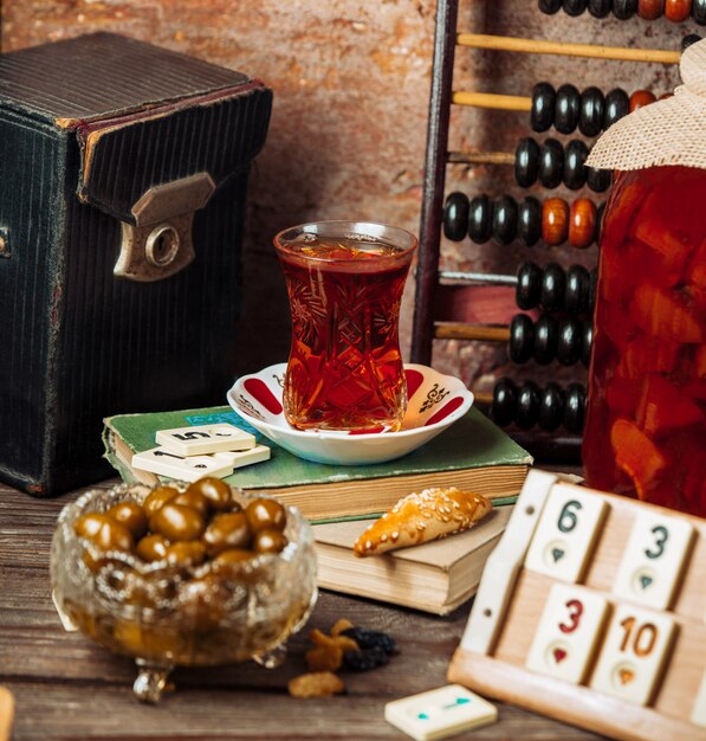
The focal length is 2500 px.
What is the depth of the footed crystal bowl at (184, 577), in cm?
97.9
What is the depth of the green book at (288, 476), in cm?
112.3
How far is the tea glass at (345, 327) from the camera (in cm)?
112.8
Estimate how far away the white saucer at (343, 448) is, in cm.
114.0
